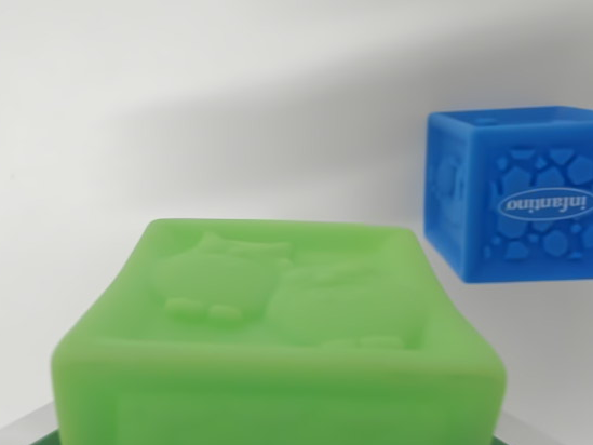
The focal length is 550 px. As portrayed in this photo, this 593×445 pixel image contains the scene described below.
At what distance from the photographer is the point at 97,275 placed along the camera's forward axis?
235 mm

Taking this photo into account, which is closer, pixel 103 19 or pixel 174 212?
pixel 103 19

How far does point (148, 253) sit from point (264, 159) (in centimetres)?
13.3

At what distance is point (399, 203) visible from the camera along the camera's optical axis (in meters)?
0.228

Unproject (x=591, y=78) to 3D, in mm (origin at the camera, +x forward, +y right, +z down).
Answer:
(215, 114, -56)

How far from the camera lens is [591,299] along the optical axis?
0.242 m

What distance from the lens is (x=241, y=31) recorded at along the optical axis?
0.209 meters

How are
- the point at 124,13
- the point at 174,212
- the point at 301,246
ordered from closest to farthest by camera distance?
the point at 301,246, the point at 124,13, the point at 174,212

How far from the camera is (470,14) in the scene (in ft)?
0.682

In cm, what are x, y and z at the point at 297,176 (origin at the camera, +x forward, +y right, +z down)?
(22.5, 0.0, -1.9)

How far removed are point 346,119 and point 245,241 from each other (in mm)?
130

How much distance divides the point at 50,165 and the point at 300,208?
4.08 inches

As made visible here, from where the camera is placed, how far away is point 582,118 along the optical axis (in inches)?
7.29

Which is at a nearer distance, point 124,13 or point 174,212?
point 124,13

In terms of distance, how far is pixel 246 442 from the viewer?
0.075 meters

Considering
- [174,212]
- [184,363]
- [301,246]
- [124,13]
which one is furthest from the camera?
[174,212]

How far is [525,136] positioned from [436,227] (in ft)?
0.177

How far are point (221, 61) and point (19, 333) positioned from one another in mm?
150

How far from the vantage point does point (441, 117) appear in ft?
0.684

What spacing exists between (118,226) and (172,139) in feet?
0.145

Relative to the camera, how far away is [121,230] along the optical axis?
0.230 metres

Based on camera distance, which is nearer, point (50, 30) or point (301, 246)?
point (301, 246)

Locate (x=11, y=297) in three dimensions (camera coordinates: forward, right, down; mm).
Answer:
(238, -124, 33)
